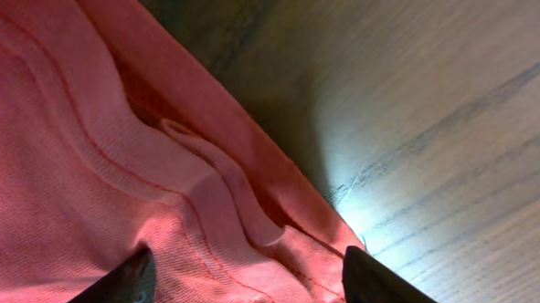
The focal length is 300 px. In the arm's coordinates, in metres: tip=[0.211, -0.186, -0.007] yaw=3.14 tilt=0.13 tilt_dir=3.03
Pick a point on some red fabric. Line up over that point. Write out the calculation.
Red fabric: at (87, 182)
Where the gripper would land: (245, 271)
Error right in the picture ≈ -0.042 m
Error up in the picture ≈ 0.033 m
Picture right, in the arm's axes = (cos(yaw), sin(yaw)) = (cos(3.14), sin(3.14)) = (-1.000, 0.002)
Picture up, in the arm's axes = (-sin(yaw), cos(yaw)) = (-0.002, -1.000)
Move = error right × picture right + error up × picture up = -0.042 × (-1.000, 0.002) + 0.033 × (-0.002, -1.000) = (0.042, -0.033) m
New position = tip + move = (0.211, -0.186) + (0.042, -0.033) = (0.253, -0.219) m
Distance to move = √(0.042² + (-0.033)²) = 0.053 m
Lined up before the move (within 0.02 m)? 0.053 ≥ 0.02, so no
